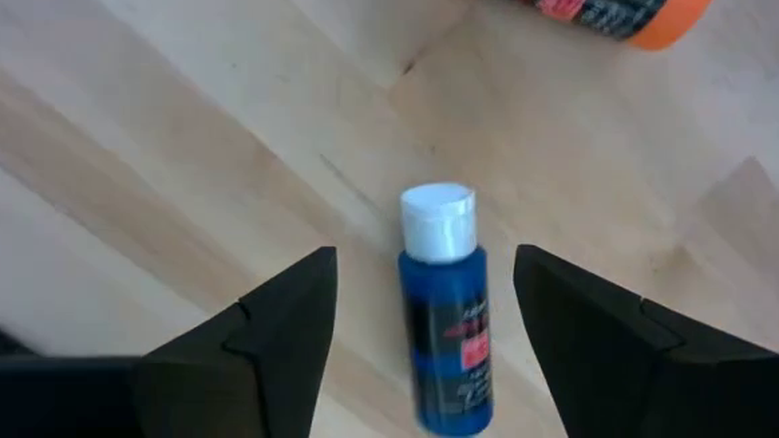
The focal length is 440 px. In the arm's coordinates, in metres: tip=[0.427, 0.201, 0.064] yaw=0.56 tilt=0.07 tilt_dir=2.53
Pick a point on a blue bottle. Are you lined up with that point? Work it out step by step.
Blue bottle: at (443, 257)
Spot straight below the gripper: (429, 209)
Error right in the image ≈ 0.005 m
Error up in the image ≈ -0.016 m
Image right, in the arm's axes = (cos(yaw), sin(yaw)) = (cos(0.56), sin(0.56)) = (0.847, 0.531)
Image up, in the arm's axes = (-sin(yaw), cos(yaw)) = (-0.531, 0.847)
Move = error right × image right + error up × image up = 0.005 × (0.847, 0.531) + (-0.016) × (-0.531, 0.847) = (0.013, -0.011) m
New position = tip + move = (0.427, 0.201) + (0.013, -0.011) = (0.440, 0.190) m
Length of the move = √(0.013² + (-0.011)²) = 0.017 m
Lined up (within 0.02 m)? 0.017 < 0.02, so yes
